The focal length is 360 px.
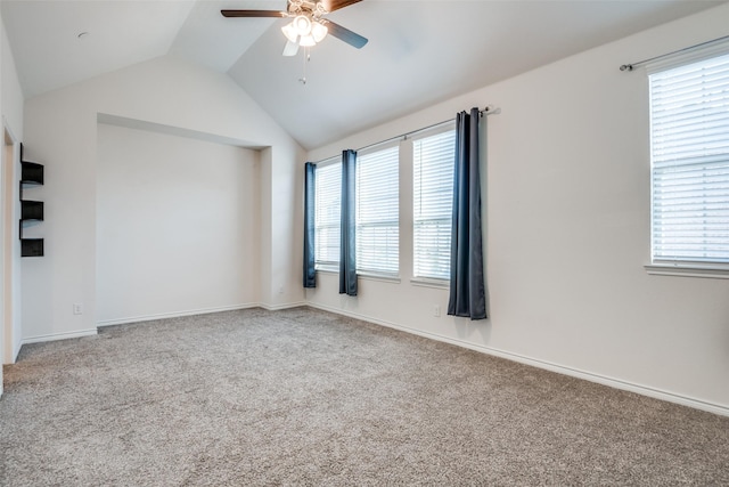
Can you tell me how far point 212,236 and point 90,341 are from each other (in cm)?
215

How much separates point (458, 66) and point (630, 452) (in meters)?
3.30

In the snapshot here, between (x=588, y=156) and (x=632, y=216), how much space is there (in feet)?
1.91

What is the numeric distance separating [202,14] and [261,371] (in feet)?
12.4

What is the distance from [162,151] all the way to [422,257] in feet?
13.1

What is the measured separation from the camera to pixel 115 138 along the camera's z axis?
4.84 m

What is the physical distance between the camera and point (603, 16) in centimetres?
267

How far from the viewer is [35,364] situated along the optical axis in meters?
3.27

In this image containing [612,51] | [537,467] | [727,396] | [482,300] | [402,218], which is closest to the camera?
[537,467]

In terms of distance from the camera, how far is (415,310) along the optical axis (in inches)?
173

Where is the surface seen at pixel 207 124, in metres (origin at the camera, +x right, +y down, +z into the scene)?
(-2.23, -1.69, 5.16)

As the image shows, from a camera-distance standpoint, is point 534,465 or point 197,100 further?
point 197,100

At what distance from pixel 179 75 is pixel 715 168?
18.8ft

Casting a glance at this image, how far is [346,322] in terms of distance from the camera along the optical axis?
197 inches

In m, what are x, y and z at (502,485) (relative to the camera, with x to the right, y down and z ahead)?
(0.63, 1.10, 1.66)

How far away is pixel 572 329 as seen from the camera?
120 inches

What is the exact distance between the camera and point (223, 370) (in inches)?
124

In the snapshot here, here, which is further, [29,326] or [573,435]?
[29,326]

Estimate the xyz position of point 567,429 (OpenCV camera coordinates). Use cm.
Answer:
(121, 111, 216)

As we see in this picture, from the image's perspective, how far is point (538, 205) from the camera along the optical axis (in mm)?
3271

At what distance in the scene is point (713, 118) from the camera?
241 cm

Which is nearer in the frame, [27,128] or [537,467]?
[537,467]

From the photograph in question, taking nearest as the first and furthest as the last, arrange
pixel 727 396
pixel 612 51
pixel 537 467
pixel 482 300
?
pixel 537 467 → pixel 727 396 → pixel 612 51 → pixel 482 300
